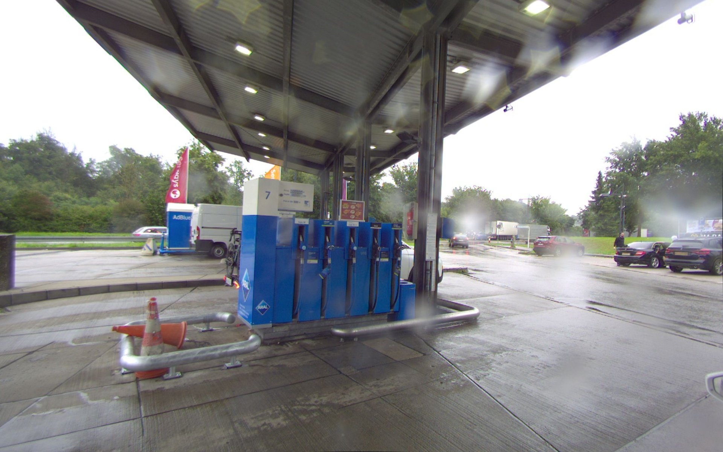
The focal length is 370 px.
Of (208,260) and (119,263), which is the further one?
(208,260)

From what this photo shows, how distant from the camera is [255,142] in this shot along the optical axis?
20918 millimetres

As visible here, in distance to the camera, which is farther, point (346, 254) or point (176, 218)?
point (176, 218)

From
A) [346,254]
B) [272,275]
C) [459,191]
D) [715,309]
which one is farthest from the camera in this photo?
[459,191]

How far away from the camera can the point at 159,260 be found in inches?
579

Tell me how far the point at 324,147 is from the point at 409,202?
468 inches

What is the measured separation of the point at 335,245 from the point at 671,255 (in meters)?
18.8

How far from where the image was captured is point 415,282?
645 centimetres

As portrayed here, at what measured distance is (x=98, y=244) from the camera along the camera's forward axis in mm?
21364

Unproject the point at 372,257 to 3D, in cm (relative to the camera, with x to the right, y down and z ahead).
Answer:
(13, 41, 554)

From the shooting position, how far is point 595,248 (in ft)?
111

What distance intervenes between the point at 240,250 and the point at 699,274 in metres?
18.5

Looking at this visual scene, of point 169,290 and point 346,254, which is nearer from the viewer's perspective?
point 346,254

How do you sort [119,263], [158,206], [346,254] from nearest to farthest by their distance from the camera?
1. [346,254]
2. [119,263]
3. [158,206]

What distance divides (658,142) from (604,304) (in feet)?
151

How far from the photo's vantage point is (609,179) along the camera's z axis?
50.4 meters

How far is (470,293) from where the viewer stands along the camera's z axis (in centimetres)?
849

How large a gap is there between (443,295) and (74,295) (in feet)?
24.6

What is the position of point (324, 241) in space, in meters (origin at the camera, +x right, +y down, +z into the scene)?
(-0.54, 0.17, 5.05)

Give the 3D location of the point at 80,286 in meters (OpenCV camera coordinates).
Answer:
(-5.88, 1.15, 7.68)

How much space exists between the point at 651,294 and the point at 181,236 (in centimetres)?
1906

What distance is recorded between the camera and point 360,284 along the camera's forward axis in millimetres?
5434

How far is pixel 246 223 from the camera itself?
473 centimetres
